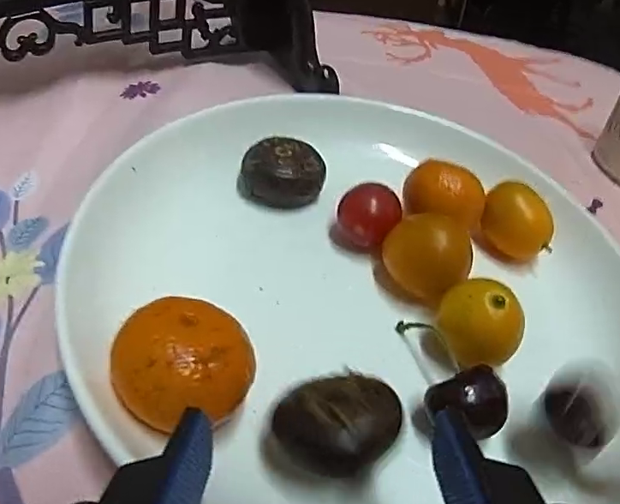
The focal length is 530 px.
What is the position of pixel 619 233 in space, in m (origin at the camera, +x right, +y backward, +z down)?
(0.203, -0.304, -0.015)

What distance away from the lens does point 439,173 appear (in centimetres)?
23.9

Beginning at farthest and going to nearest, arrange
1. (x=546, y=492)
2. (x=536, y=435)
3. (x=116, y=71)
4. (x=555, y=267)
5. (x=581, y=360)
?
(x=116, y=71), (x=555, y=267), (x=581, y=360), (x=536, y=435), (x=546, y=492)

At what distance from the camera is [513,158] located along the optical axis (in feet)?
0.924

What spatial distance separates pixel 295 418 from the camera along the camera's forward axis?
0.513ft

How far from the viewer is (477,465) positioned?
0.092 meters

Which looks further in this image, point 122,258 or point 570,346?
point 570,346

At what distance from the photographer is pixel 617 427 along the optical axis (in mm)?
151

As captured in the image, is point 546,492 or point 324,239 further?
point 324,239

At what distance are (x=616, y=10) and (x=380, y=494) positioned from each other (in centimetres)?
124.8

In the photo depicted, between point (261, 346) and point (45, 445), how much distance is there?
89mm

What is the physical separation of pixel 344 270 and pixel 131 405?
11.8 cm

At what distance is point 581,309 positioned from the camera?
0.772 feet

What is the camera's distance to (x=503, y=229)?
0.806 ft

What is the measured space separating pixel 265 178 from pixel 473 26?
0.947 m

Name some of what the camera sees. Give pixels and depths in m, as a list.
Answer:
- brown chestnut (337, 425): 0.151 m
- round white ceramic plate (183, 219): 0.232 m

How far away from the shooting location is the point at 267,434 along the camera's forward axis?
0.172 m

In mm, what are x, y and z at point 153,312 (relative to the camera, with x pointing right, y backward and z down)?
(-48, -156, 18)
